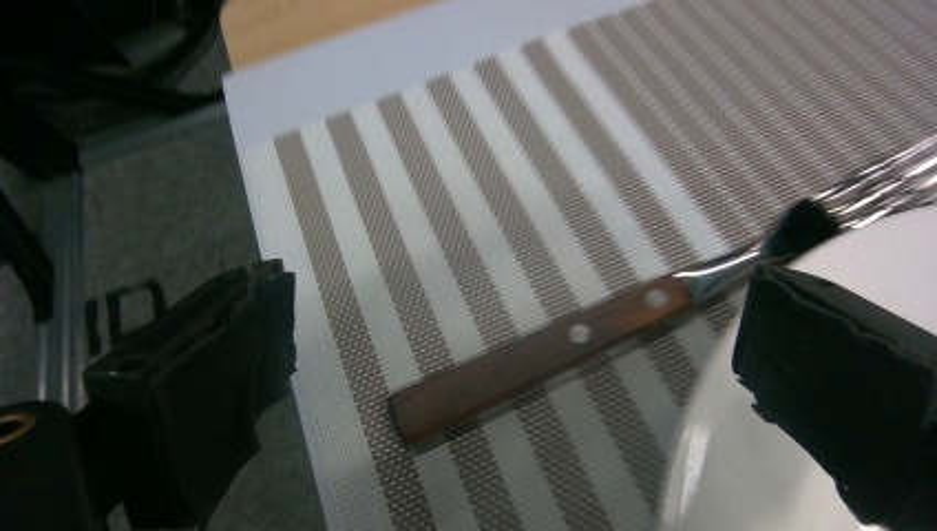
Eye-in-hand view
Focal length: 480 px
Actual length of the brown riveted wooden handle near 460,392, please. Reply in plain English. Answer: 3.9 in, roughly.
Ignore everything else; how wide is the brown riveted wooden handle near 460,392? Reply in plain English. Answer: Just about 0.5 in.
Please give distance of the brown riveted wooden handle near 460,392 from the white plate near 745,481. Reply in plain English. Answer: Looks like 3.0 in.
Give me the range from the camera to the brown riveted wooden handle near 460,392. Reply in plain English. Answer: About 5.7 in from the camera.
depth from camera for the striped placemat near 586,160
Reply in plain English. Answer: Estimated at 7.2 in.
